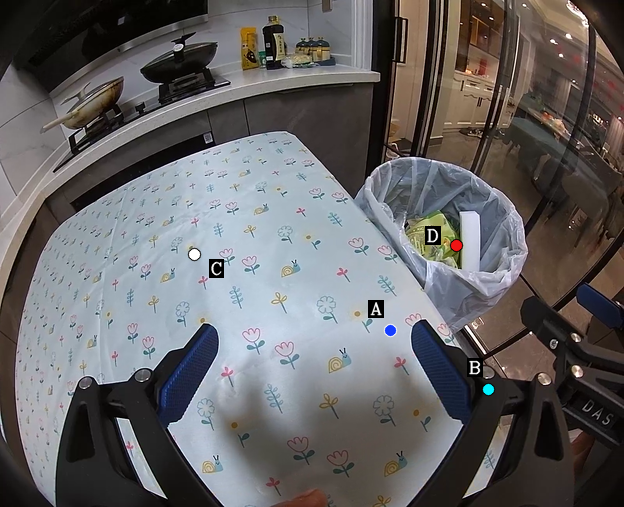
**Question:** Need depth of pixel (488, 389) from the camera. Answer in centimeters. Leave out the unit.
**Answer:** 5

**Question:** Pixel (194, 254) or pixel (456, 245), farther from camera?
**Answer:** pixel (456, 245)

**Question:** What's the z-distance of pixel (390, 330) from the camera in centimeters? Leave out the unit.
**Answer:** 19

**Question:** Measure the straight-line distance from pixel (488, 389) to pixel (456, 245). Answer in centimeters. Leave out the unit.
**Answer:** 32

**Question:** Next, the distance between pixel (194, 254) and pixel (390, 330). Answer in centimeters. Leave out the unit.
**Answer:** 22

